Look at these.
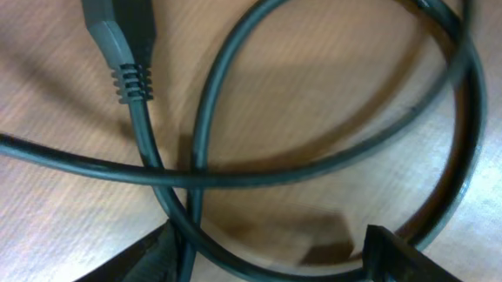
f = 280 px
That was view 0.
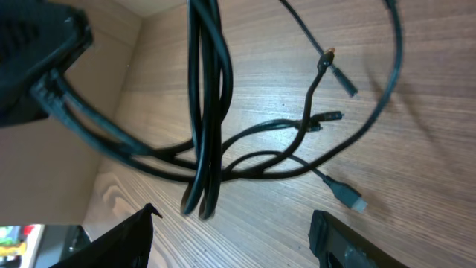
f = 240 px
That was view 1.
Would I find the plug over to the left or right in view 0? left
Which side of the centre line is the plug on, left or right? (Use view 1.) right
